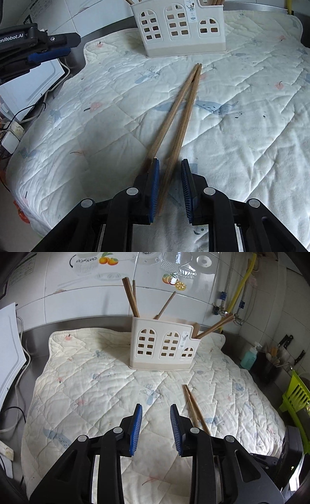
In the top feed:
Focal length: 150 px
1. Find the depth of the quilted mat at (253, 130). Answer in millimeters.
125 millimeters
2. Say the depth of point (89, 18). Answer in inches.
16 inches
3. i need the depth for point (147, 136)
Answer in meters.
0.16 meters
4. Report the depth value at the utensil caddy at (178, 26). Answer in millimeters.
255 millimeters
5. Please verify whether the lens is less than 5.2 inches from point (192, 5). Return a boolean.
False
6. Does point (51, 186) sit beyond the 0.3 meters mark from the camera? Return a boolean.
False
